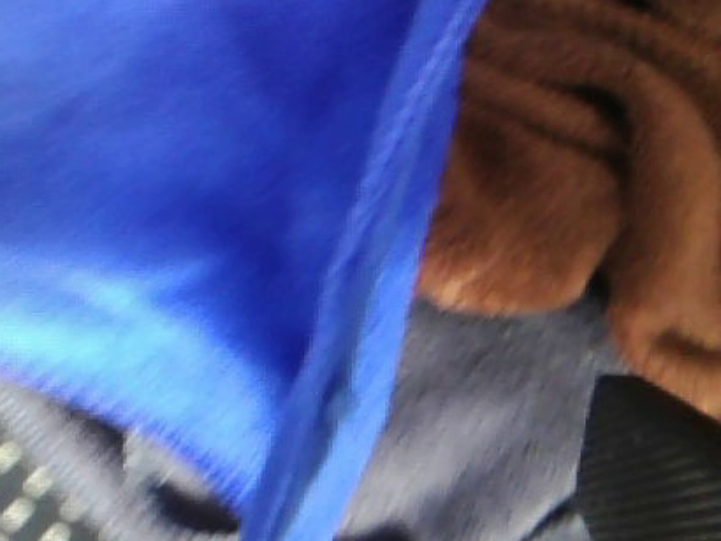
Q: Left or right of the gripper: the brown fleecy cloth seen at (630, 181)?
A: Right.
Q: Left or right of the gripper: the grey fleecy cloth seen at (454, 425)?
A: Right.
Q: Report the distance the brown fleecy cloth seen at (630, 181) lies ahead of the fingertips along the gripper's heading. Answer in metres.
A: 0.034 m.
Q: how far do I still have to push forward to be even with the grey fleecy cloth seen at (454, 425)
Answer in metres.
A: 0.034 m.
